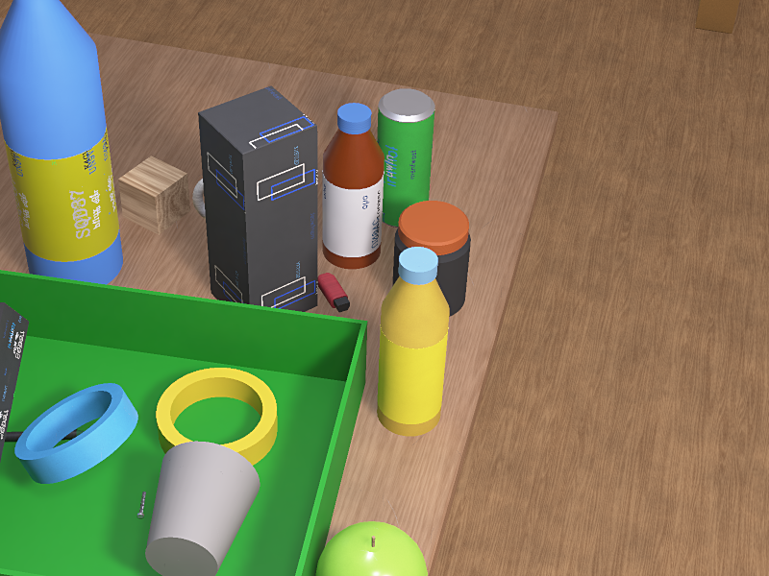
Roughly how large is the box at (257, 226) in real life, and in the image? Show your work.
True size: about 18.8 cm
Opposite edges: (257, 91), (257, 304)
Apparent size = 304 - 91 = 213 px
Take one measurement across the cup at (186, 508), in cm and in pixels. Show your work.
True size: about 6.6 cm
Opposite edges: (155, 503), (243, 519)
Apparent size = sqrt((243 - 155)^2 + (519 - 503)^2) = 89 px
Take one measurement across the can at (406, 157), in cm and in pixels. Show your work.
True size: about 4.4 cm
Opposite edges: (385, 157), (431, 158)
Apparent size = sqrt((431 - 385)^2 + (158 - 157)^2) = 46 px
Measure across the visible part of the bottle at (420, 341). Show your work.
True size: about 5.3 cm
Opposite edges: (380, 338), (446, 344)
Apparent size = sqrt((446 - 380)^2 + (344 - 338)^2) = 66 px
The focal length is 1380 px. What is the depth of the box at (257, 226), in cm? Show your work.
Distance from the camera = focal length * true size / apparent size = 1380 * 18.8 / 213 = 121.8 cm
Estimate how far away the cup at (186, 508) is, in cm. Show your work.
Distance from the camera = focal length * true size / apparent size = 1380 * 6.6 / 89 = 102.3 cm
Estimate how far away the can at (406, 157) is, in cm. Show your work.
Distance from the camera = focal length * true size / apparent size = 1380 * 4.4 / 46 = 132.0 cm
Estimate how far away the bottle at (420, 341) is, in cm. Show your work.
Distance from the camera = focal length * true size / apparent size = 1380 * 5.3 / 66 = 110.8 cm
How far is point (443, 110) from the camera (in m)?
1.511
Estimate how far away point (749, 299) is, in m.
2.221
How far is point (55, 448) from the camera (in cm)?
104.8
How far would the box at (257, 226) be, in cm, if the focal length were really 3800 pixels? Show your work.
Distance from the camera = focal length * true size / apparent size = 3800 * 18.8 / 213 = 335.4 cm
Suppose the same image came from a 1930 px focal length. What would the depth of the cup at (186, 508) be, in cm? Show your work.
Distance from the camera = focal length * true size / apparent size = 1930 * 6.6 / 89 = 143.1 cm
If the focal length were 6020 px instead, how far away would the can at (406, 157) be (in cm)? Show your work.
Distance from the camera = focal length * true size / apparent size = 6020 * 4.4 / 46 = 575.8 cm
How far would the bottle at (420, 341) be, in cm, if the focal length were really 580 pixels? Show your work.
Distance from the camera = focal length * true size / apparent size = 580 * 5.3 / 66 = 46.6 cm
